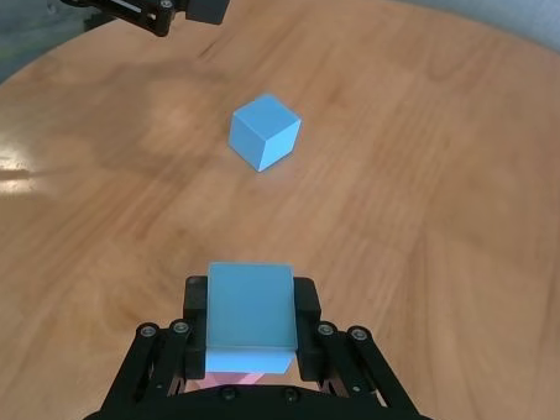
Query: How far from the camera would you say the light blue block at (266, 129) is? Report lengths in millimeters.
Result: 293
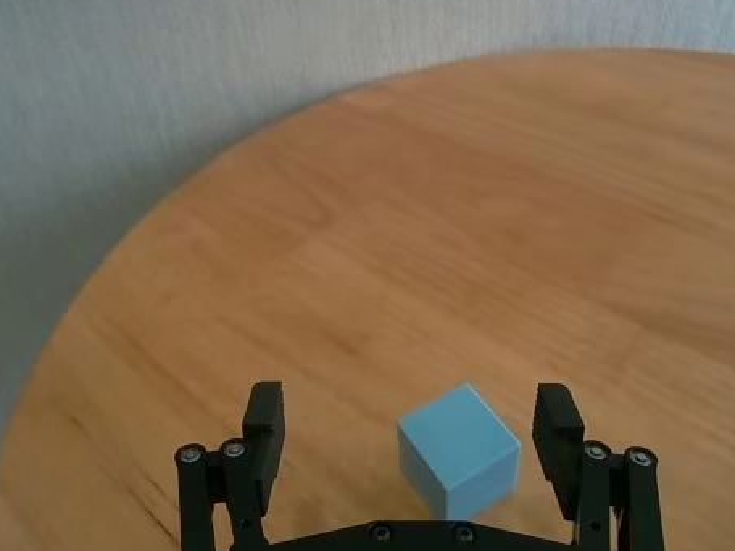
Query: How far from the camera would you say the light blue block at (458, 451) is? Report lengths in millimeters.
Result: 205
